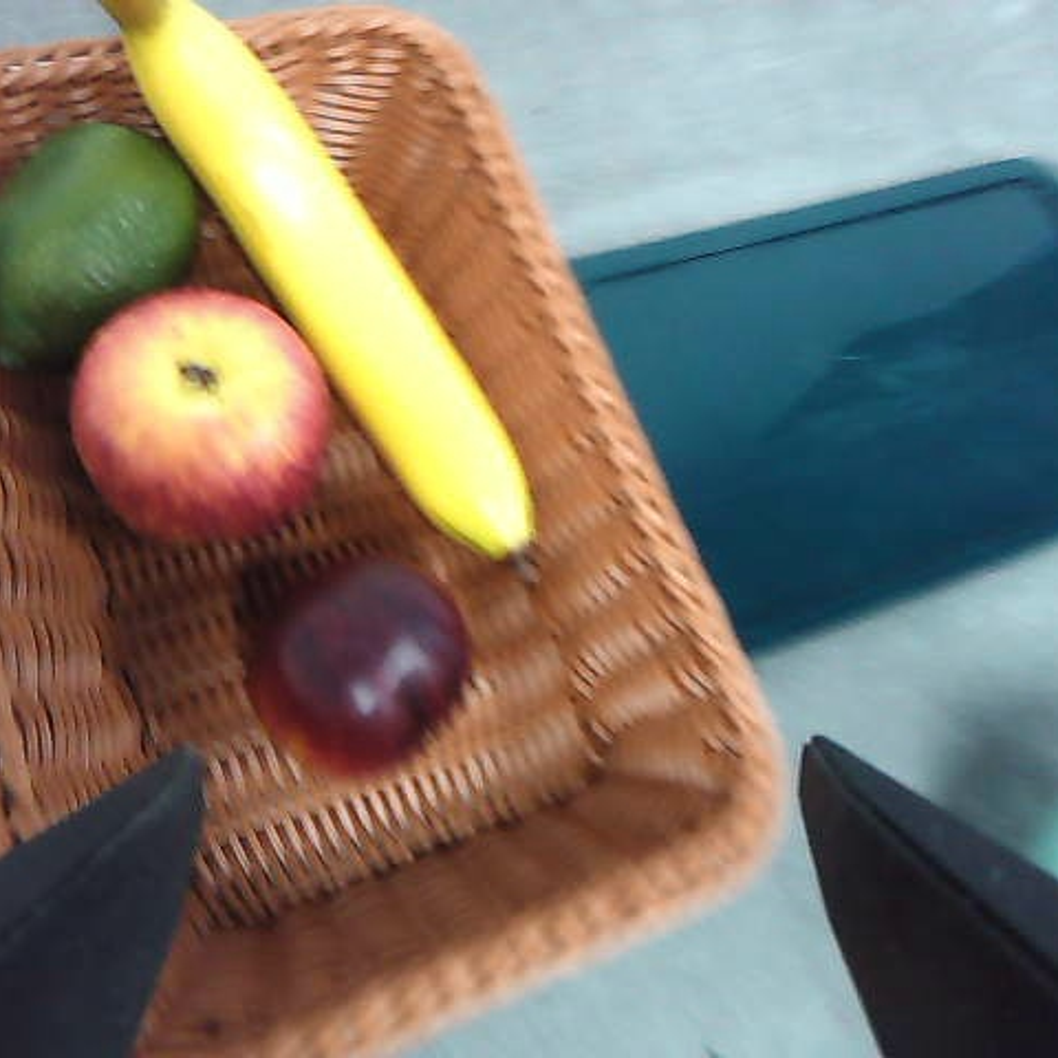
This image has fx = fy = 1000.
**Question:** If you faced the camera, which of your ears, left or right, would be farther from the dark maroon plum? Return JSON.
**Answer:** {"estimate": "left"}

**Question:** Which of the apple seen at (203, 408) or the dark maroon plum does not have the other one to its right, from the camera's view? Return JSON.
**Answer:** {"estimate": "the dark maroon plum"}

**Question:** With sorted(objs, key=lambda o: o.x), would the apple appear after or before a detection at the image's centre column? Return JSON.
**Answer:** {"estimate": "before"}

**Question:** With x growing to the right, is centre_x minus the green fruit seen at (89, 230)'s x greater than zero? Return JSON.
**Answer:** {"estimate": "yes"}

